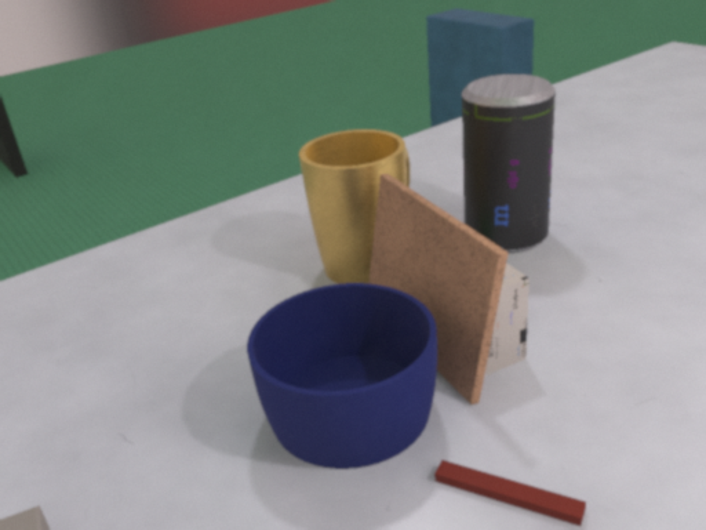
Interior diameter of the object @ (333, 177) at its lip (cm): 6.7
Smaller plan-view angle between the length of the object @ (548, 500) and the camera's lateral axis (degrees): 27
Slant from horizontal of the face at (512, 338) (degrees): 90
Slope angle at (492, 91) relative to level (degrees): 1
